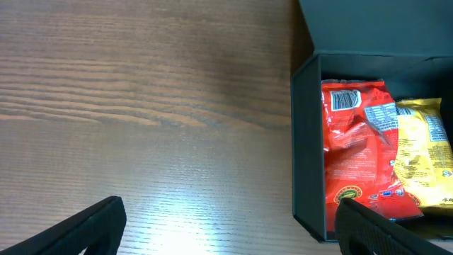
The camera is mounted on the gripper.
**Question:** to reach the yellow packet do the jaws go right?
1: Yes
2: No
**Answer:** 1

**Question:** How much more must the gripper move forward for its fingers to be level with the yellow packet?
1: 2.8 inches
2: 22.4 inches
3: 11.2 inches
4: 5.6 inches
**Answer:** 4

